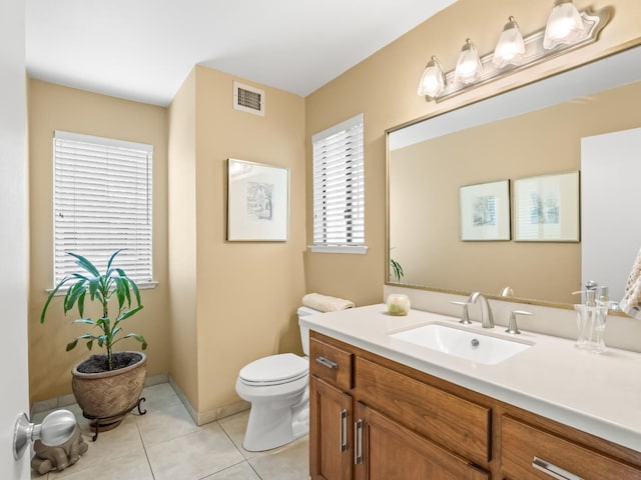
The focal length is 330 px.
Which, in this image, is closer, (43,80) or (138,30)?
(138,30)

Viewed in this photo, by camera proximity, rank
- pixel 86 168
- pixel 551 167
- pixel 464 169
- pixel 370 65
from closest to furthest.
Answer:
pixel 551 167 → pixel 464 169 → pixel 370 65 → pixel 86 168

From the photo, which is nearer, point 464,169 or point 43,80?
point 464,169

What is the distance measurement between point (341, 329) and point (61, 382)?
8.12ft

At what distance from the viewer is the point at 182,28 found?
1.94 meters

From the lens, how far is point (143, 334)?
114 inches

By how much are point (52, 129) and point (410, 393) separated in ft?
10.1

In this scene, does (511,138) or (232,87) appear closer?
(511,138)

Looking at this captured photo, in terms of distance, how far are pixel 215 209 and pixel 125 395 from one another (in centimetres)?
141

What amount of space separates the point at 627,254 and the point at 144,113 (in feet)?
11.0

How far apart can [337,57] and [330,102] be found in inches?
14.4

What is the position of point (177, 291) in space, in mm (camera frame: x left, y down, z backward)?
(1168, 422, -2734)

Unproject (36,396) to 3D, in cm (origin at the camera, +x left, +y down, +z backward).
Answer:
(211, 117, -249)

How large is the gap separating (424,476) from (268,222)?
194 cm

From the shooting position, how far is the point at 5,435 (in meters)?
0.48

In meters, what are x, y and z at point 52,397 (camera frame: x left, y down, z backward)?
(2.04, 1.20, -2.55)

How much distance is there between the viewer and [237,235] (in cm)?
250

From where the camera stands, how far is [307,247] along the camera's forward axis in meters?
2.84

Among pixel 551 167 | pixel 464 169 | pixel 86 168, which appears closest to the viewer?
pixel 551 167

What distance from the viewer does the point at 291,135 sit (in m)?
2.80

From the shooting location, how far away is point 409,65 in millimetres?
1966

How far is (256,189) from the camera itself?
2584 millimetres

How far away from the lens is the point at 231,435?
7.25 ft
